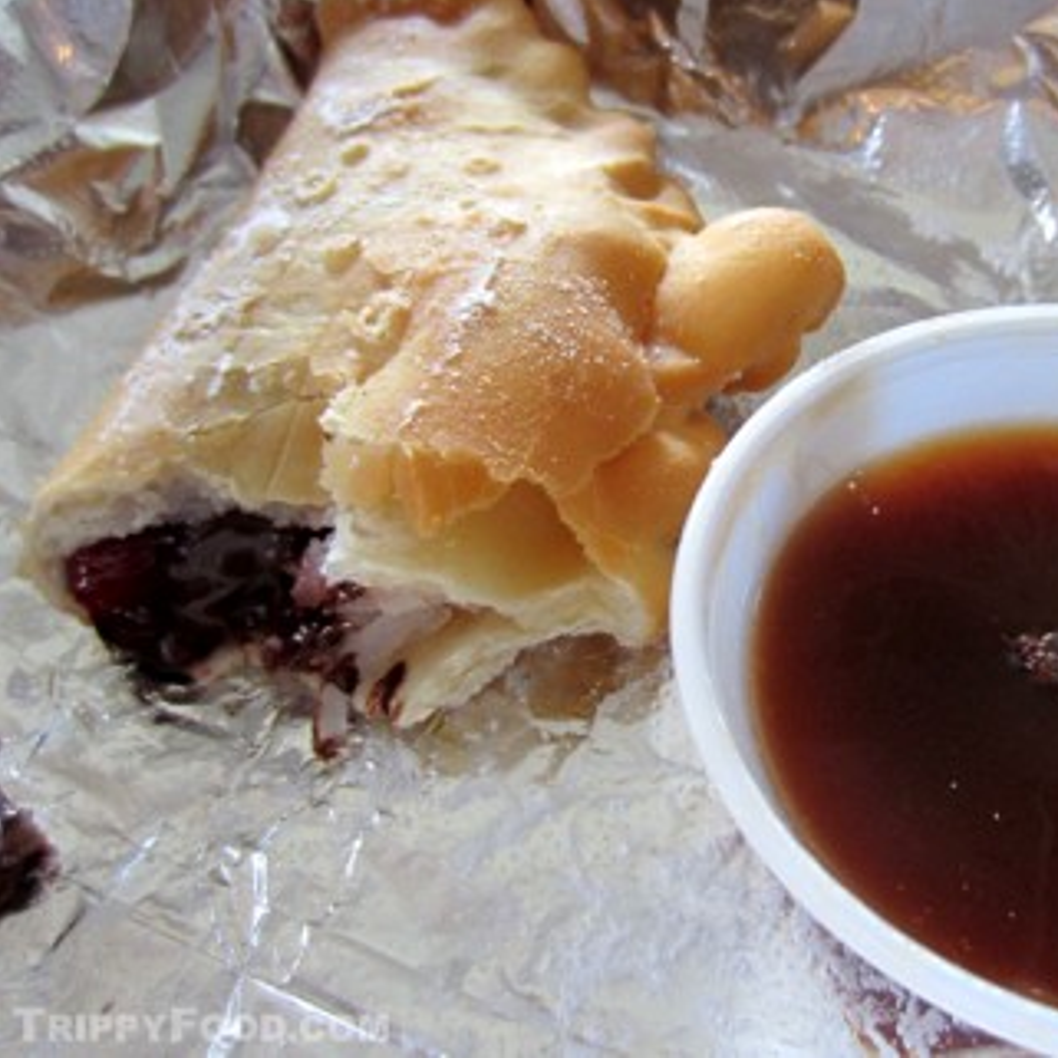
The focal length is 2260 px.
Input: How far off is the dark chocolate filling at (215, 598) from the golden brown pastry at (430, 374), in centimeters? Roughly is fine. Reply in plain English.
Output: The golden brown pastry at (430, 374) and the dark chocolate filling at (215, 598) are 4 cm apart.
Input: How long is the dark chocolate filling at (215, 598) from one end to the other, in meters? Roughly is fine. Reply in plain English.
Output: From one end to the other, the dark chocolate filling at (215, 598) is roughly 0.03 m.
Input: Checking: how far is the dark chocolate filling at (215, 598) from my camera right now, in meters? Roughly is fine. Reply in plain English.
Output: The distance between the lens and the dark chocolate filling at (215, 598) is 0.24 m.
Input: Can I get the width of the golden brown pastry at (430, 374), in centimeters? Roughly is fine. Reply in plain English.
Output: The width across the golden brown pastry at (430, 374) works out to 8 cm.
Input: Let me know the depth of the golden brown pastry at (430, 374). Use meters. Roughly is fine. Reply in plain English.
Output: The golden brown pastry at (430, 374) is at a depth of 0.22 m.
